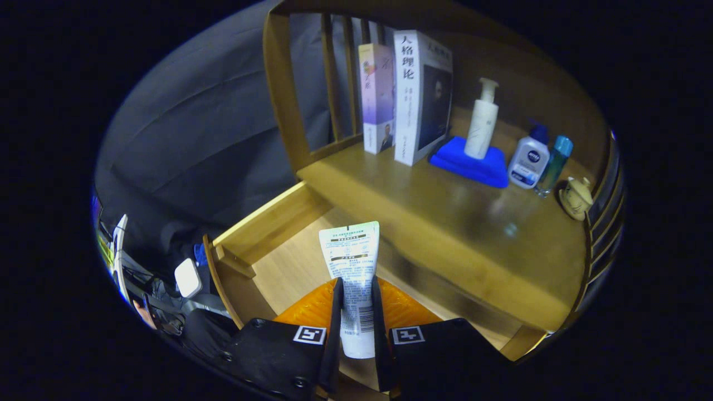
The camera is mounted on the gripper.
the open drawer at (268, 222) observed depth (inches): 10
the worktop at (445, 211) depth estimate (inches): 8
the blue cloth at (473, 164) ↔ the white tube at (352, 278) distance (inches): 10
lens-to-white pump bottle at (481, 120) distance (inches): 9
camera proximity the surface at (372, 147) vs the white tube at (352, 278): white tube at (352, 278)
